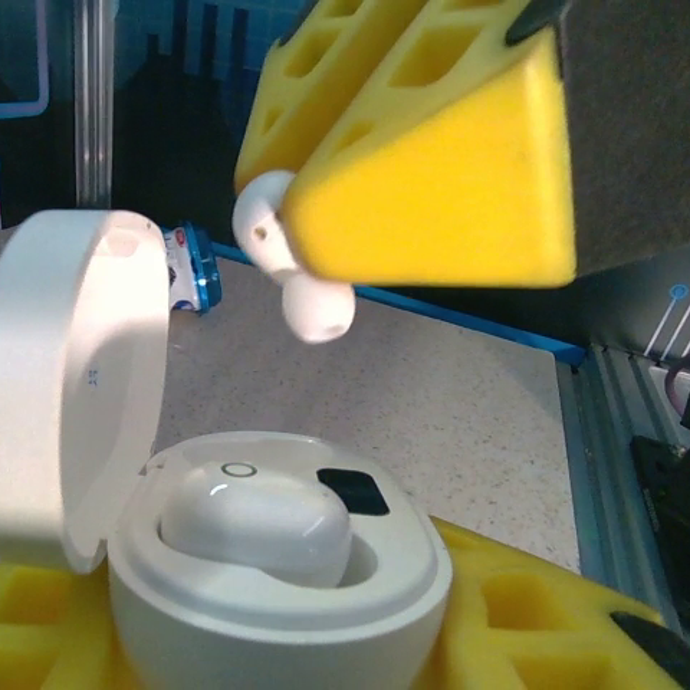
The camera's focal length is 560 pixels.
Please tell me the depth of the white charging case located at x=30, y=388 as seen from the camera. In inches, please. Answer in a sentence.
The white charging case located at x=30, y=388 lies at roughly 1.7 in from the camera.
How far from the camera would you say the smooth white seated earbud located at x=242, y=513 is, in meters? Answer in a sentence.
From the lens, the smooth white seated earbud located at x=242, y=513 is about 0.058 m away.
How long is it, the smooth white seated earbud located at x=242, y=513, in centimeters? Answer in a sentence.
In real life, the smooth white seated earbud located at x=242, y=513 is about 2.0 cm long.
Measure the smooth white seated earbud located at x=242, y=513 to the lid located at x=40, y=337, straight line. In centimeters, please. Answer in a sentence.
The smooth white seated earbud located at x=242, y=513 and the lid located at x=40, y=337 are 2.7 cm apart.
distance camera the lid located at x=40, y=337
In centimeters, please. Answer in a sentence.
The camera sees the lid located at x=40, y=337 at a depth of 4.5 cm.
